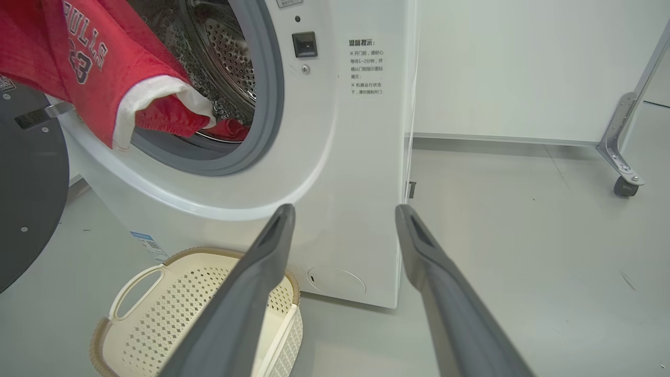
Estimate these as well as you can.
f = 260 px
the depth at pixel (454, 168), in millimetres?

792

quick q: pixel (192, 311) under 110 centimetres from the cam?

Yes.

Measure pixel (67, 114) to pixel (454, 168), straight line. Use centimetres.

87.2

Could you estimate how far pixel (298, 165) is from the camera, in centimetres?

31.4

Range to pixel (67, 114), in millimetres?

355

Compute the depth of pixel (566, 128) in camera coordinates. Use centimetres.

70.0

